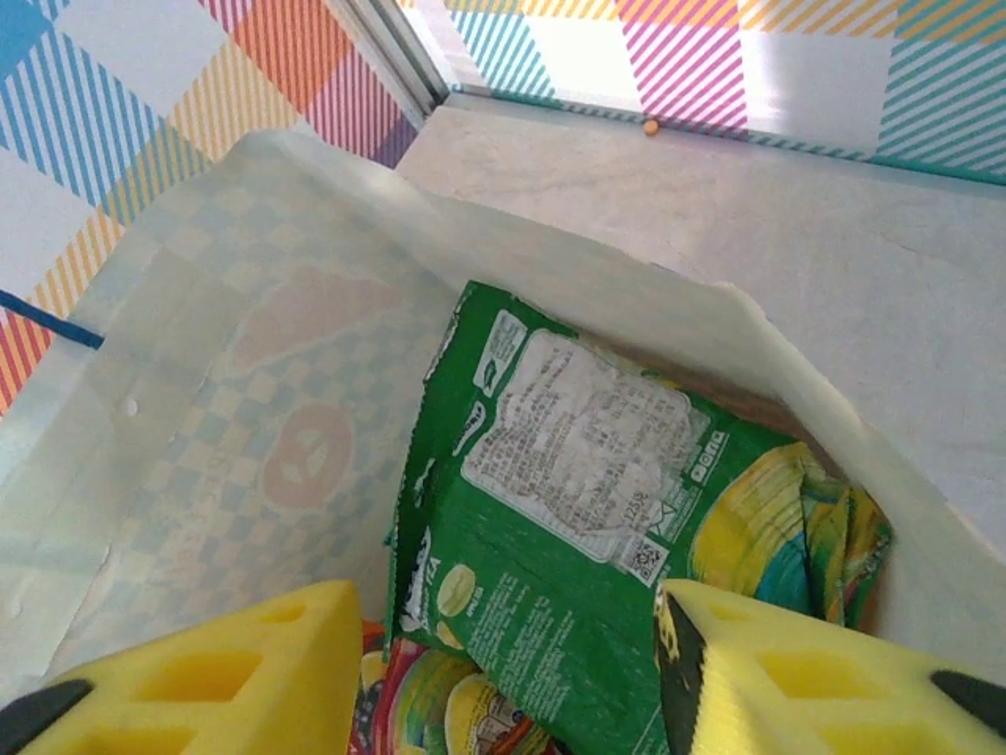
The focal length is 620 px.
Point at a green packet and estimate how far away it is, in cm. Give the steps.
Position in the image: (571, 483)
Edge pixels: (527, 713), (690, 392)
Size in pixels = √((690 - 527)² + (713 - 392)²) = 360 px
Physical size ≈ 11.1 cm
Depth = focal length × physical size / size in pixels = 620 × 11.1 / 360 = 19.1 cm
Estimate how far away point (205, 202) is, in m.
0.204
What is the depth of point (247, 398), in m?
0.251
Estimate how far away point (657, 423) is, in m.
0.180
